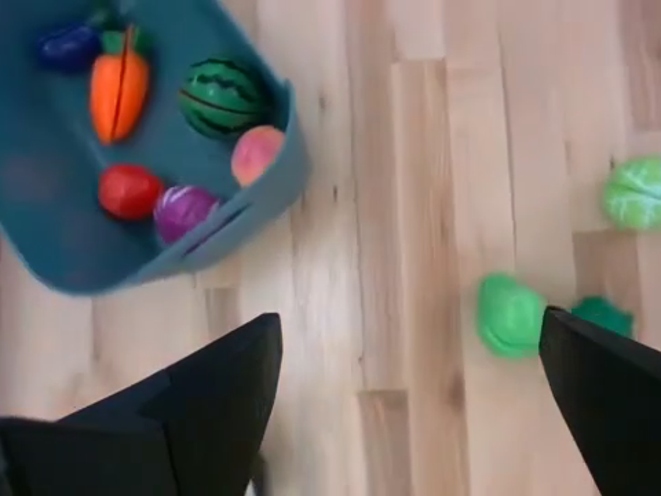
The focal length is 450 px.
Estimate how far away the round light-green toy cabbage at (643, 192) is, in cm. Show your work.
Physical size ≈ 5.0 cm
Opposite edges: (643, 157), (643, 230)
Apparent size = 230 - 157 = 73 px
Depth = focal length × physical size / apparent size = 450 × 5.0 / 73 = 30.8 cm
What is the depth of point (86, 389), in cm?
37.1
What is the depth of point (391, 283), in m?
0.352
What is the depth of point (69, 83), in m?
0.388
